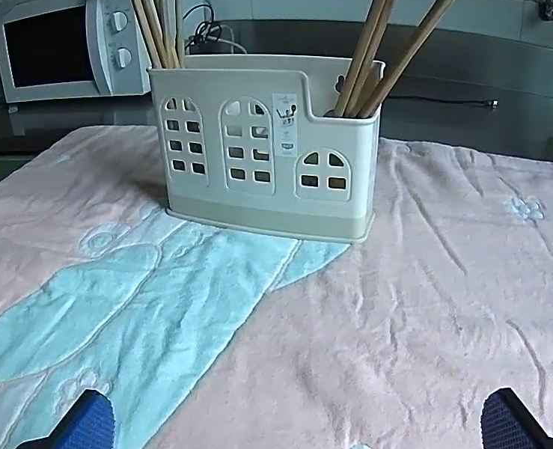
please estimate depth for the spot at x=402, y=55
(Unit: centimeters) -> ~28.2 cm
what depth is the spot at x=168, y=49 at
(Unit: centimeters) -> ~39.1 cm
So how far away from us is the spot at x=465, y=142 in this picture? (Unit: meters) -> ~0.638 m
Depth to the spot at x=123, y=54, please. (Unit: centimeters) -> ~83.0 cm
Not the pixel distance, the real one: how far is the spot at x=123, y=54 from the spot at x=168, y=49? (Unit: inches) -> ~20.3 in
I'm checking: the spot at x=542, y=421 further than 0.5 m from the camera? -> no
